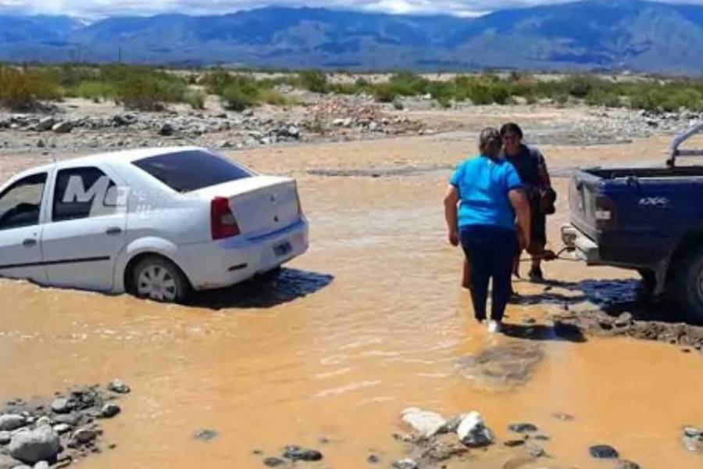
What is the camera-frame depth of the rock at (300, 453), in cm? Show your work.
Edges: (282, 453), (322, 453)
Real size parallel to the image plane ~ 22.7 cm
Apparent size = 322 - 282 = 40 px
Focal length ~ 1140 px
Distance from the camera = focal length * real size / apparent size = 1140 * 22.7 / 40 = 647.0 cm
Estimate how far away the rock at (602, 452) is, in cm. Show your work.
Edges: (588, 451), (617, 451)
Real size parallel to the image plane ~ 16.4 cm
Apparent size = 617 - 588 = 29 px
Distance from the camera = focal length * real size / apparent size = 1140 * 16.4 / 29 = 644.7 cm
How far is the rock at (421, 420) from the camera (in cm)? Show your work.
Edges: (401, 414), (445, 425)
Real size parallel to the image plane ~ 27.8 cm
Apparent size = sqrt((445 - 401)**2 + (425 - 414)**2) = 45 px
Distance from the camera = focal length * real size / apparent size = 1140 * 27.8 / 45 = 704.3 cm
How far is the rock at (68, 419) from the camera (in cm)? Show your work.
Edges: (54, 416), (78, 422)
Real size parallel to the image plane ~ 15.3 cm
Apparent size = sqrt((78 - 54)**2 + (422 - 416)**2) = 25 px
Distance from the camera = focal length * real size / apparent size = 1140 * 15.3 / 25 = 697.7 cm
